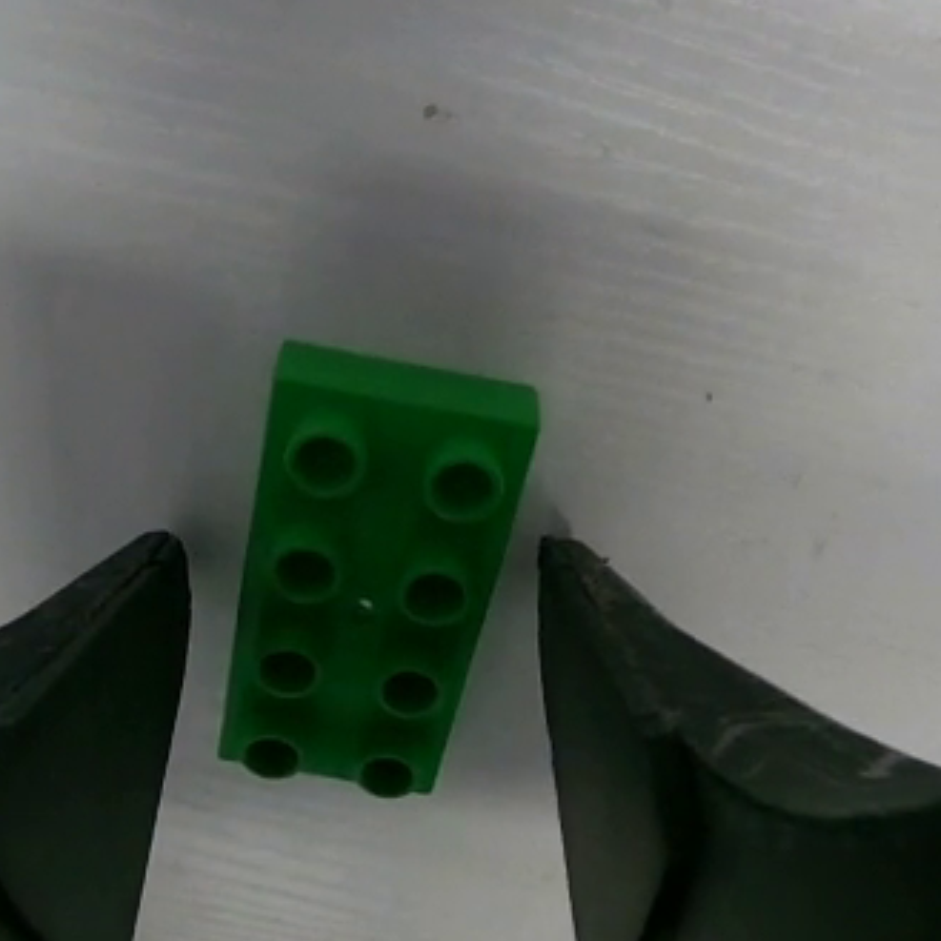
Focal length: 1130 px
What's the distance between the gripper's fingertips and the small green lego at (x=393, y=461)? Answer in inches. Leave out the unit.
0.9
